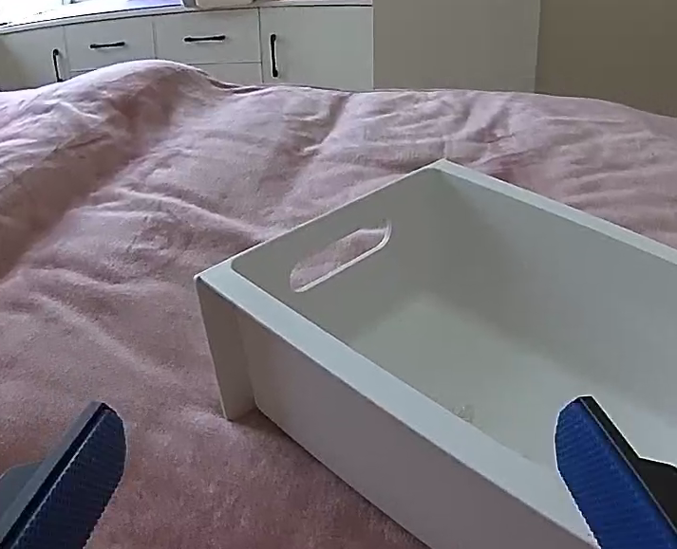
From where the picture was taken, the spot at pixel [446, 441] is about 18 cm away.
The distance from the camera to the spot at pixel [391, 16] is 123 cm.
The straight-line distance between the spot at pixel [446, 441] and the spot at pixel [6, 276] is 37 cm.
